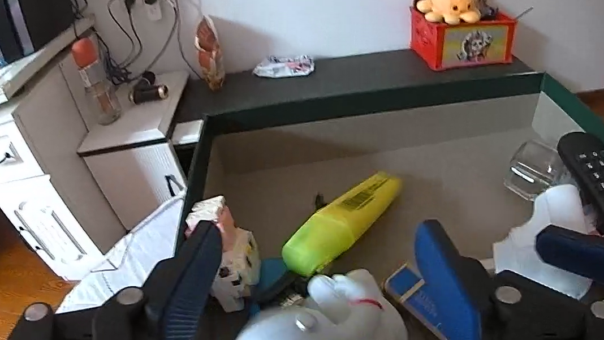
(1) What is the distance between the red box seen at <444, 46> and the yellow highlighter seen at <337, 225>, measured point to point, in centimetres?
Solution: 97.6
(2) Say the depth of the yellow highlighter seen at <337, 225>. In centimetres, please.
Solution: 17.1
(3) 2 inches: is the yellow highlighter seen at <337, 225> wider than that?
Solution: no
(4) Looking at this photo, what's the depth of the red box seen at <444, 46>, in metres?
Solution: 1.008
